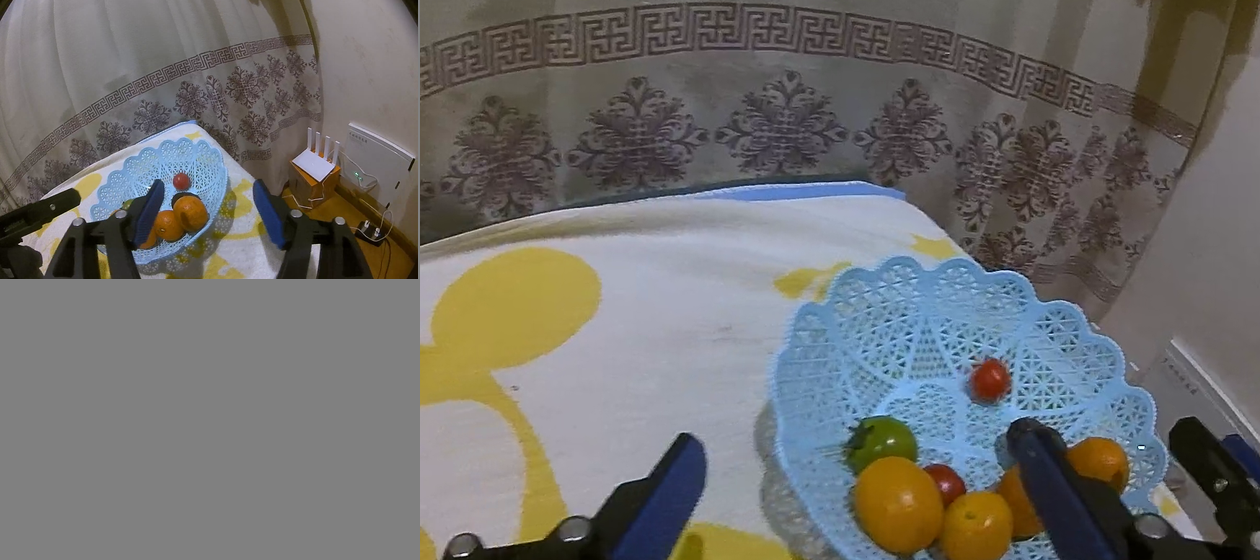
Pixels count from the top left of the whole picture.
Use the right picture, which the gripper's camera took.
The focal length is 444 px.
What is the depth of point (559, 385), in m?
0.218
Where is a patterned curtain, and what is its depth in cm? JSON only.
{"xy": [795, 55], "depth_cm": 39.0}
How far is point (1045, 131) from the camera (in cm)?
49.6
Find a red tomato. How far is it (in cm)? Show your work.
Pixel: (989, 380)
Edges: (990, 359), (990, 403)
Size in pixels = 403 - 359 = 44 px
True size ~ 2.8 cm
Distance = focal length * true size / size in pixels = 444 * 2.8 / 44 = 28.3 cm
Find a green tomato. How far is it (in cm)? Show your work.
Pixel: (883, 442)
Edges: (844, 450), (913, 435)
Size in pixels = sqrt((913 - 844)**2 + (450 - 435)**2) = 71 px
True size ~ 3.5 cm
Distance = focal length * true size / size in pixels = 444 * 3.5 / 71 = 21.9 cm
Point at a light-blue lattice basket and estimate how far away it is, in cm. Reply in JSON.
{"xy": [867, 337], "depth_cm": 26.3}
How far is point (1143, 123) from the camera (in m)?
0.682
